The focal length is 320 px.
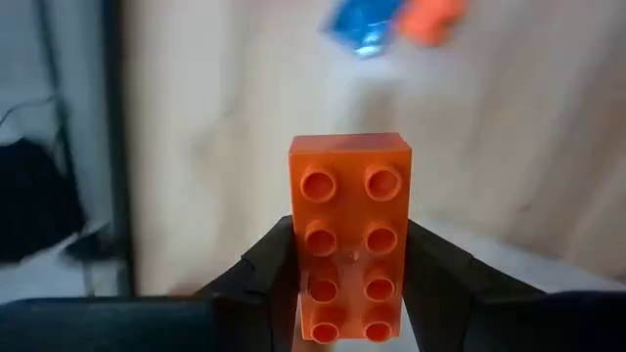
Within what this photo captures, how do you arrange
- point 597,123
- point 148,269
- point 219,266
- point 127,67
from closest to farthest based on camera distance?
point 597,123, point 127,67, point 219,266, point 148,269

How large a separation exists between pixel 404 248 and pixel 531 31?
0.550 feet

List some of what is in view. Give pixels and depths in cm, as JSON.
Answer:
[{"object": "orange brick", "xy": [349, 238], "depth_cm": 8.6}]

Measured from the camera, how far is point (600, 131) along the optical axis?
0.184 m

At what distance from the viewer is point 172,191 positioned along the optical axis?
0.308 m

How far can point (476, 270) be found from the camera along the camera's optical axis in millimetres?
68

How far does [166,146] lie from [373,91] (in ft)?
0.635

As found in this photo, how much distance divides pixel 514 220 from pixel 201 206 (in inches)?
10.24

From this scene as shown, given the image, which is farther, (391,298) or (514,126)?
(514,126)

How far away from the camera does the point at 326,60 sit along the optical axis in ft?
0.717

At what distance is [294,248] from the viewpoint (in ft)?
0.286

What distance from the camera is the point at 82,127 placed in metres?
0.312

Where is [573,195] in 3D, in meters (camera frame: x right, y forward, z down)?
(0.164, 0.199, 0.010)

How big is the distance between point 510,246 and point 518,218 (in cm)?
2.3

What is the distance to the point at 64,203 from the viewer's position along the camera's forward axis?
0.341 meters

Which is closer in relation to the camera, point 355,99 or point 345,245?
point 345,245

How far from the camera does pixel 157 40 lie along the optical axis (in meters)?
0.255

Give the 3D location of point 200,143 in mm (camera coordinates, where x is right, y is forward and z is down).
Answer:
(-102, 277, -31)
